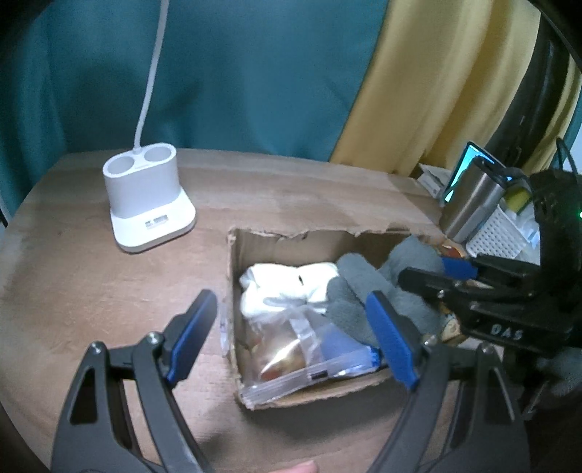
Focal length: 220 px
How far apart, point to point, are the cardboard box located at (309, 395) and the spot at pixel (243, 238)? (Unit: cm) 12 centimetres
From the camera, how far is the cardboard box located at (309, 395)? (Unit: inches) 4 inches
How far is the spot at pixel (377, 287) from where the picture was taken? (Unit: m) 0.17 metres
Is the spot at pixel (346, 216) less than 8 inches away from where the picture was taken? No
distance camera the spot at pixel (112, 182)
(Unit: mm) 173 millimetres
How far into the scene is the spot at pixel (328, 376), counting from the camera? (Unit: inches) 4 inches
